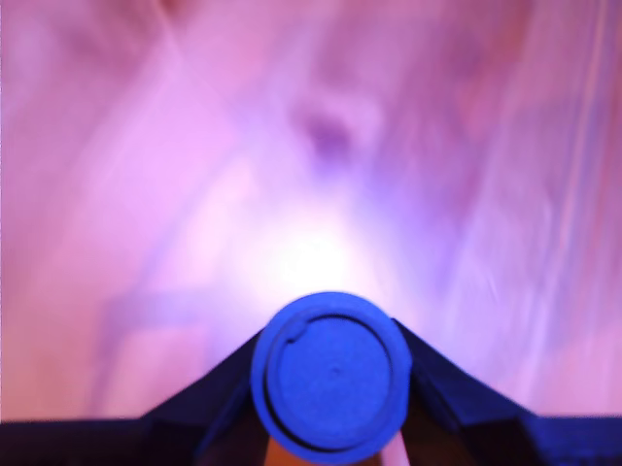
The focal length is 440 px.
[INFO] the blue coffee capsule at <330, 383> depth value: 8.7 centimetres
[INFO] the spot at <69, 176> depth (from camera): 15.9 centimetres
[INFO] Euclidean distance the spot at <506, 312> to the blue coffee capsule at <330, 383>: 10.5 centimetres
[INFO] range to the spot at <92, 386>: 14.0 centimetres
